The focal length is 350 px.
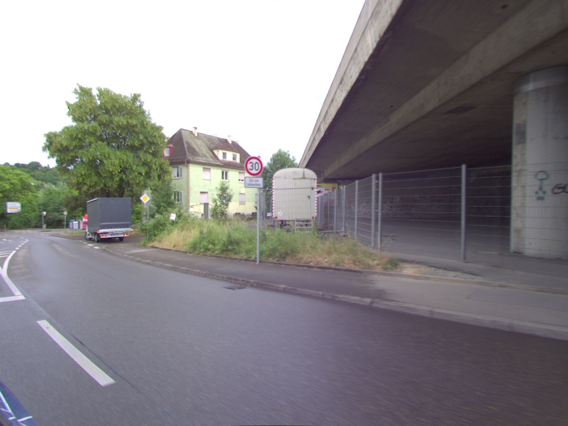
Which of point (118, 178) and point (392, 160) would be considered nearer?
point (392, 160)

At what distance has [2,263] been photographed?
44.2ft

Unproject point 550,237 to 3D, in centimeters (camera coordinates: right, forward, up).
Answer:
(612, 825, -55)

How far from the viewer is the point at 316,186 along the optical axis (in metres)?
16.9

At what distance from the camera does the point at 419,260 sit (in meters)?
8.33

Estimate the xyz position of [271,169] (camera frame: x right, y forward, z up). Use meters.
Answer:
(-1.88, 53.21, 6.34)

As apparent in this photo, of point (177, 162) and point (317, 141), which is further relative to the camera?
point (177, 162)

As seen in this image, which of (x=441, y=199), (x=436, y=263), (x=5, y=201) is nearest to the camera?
(x=436, y=263)

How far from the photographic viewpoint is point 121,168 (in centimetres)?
3571

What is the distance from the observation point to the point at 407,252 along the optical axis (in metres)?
9.27

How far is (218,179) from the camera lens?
4495cm

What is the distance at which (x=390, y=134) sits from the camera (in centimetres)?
1641

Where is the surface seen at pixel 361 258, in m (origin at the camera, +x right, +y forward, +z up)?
(1.93, 8.92, -1.11)

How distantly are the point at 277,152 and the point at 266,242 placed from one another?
41.2m

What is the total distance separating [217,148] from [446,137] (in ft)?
117

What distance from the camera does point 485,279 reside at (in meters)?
6.81

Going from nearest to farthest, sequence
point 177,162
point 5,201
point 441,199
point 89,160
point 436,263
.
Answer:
point 436,263 → point 89,160 → point 441,199 → point 177,162 → point 5,201

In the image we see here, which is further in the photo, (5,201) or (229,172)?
(5,201)

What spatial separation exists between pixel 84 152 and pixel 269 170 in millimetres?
26141

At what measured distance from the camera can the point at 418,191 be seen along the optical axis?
3926cm

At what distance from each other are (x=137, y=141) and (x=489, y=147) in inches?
1097

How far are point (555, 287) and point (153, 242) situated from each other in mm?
17538

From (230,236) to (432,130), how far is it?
994 cm
